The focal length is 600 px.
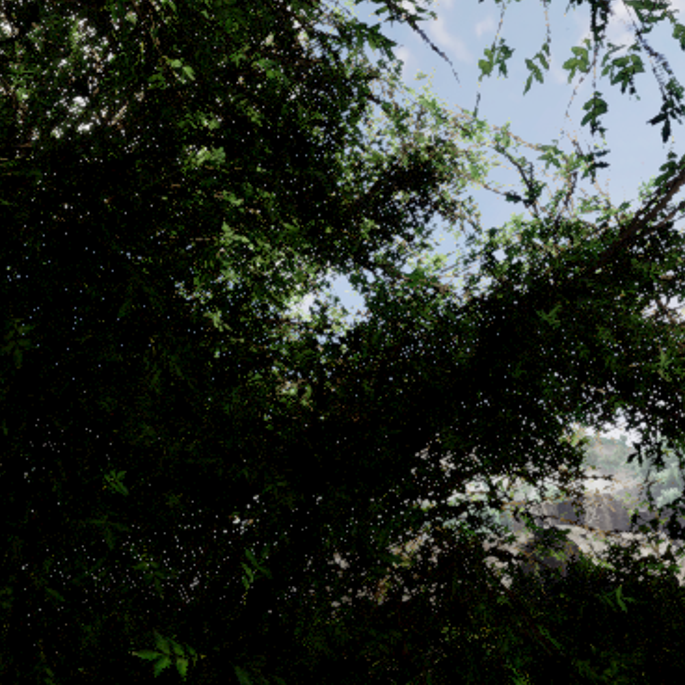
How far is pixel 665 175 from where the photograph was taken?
69.0 inches

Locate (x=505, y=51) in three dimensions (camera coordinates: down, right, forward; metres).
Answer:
(-0.90, 0.50, 1.84)

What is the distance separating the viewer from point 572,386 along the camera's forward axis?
3.40 m

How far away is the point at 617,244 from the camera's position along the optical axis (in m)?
2.75

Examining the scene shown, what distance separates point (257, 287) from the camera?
2314mm

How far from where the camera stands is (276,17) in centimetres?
176

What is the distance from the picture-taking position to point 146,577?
5.53 feet

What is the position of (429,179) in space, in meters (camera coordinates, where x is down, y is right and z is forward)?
(-1.89, 0.99, 6.93)

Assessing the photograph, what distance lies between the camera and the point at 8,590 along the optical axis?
1628mm

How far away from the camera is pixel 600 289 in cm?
209

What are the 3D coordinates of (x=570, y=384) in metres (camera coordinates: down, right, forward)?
(0.23, 1.24, 3.30)

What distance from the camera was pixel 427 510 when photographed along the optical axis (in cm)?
262
